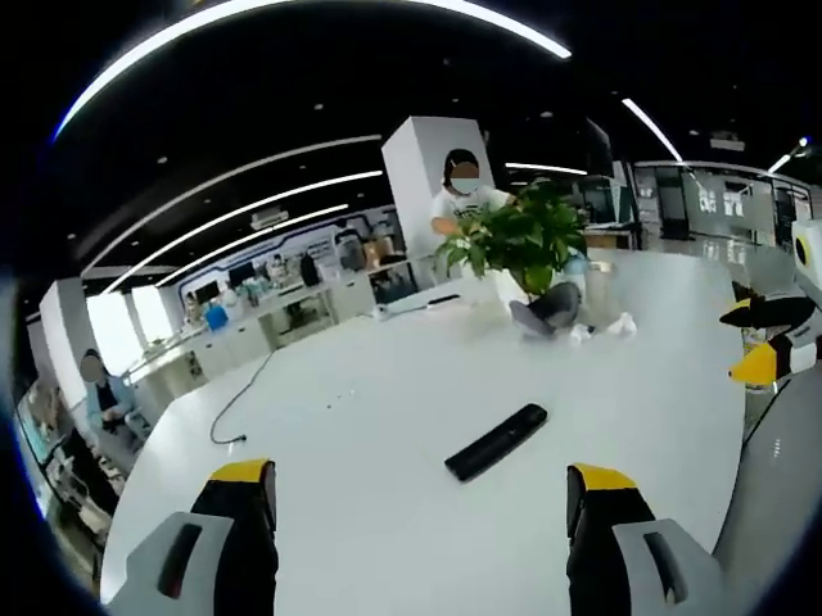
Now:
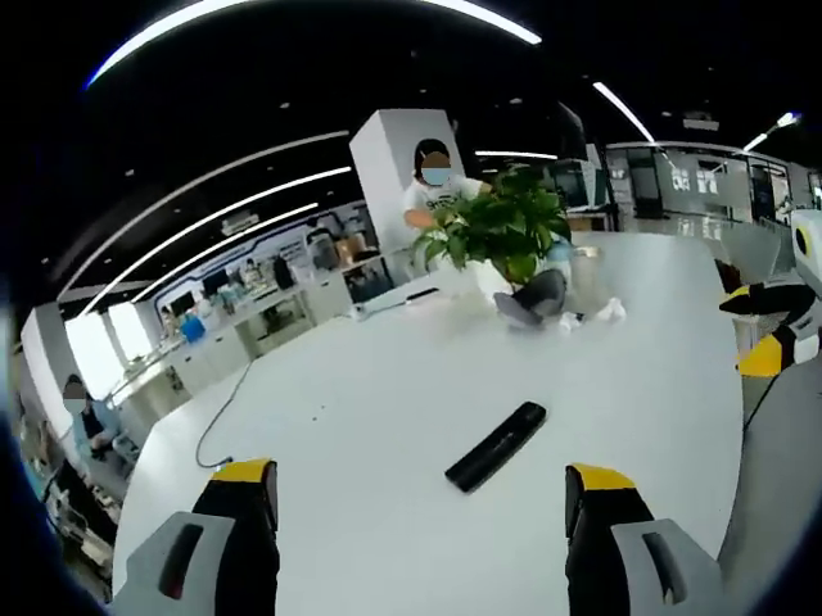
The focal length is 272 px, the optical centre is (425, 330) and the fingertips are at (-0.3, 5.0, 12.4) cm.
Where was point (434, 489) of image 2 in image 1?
[435, 480]
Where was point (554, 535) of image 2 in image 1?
[555, 535]
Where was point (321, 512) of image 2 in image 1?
[324, 495]
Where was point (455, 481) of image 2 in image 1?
[454, 470]
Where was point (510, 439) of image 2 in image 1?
[511, 436]
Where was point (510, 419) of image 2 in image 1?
[512, 418]
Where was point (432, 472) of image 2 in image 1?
[433, 464]
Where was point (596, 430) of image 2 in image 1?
[599, 433]
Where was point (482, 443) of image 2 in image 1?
[483, 437]
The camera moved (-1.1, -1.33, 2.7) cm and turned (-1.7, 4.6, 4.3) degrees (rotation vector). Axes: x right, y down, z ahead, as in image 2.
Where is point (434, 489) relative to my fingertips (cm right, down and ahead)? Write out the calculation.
In image 1: (435, 480)
Lens distortion: too large to triangulate
Depth ≈ 27.4 cm
Right of the camera ≈ 1.0 cm
Down from the camera ≈ 18.2 cm
Offset = (right, down, depth) - fingertips = (1.0, 18.2, 27.4) - (-0.3, 5.0, 12.4) = (1.3, 13.2, 15.0) cm
Between the fingers? no
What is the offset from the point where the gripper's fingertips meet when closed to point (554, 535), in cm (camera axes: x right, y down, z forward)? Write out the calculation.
In image 1: (555, 535)
Lens distortion: too large to triangulate
Depth ≈ 17.8 cm
Right of the camera ≈ 12.0 cm
Down from the camera ≈ 19.1 cm
Offset = (right, down, depth) - fingertips = (12.0, 19.1, 17.8) - (-0.3, 5.0, 12.4) = (12.3, 14.1, 5.4) cm
Between the fingers? no
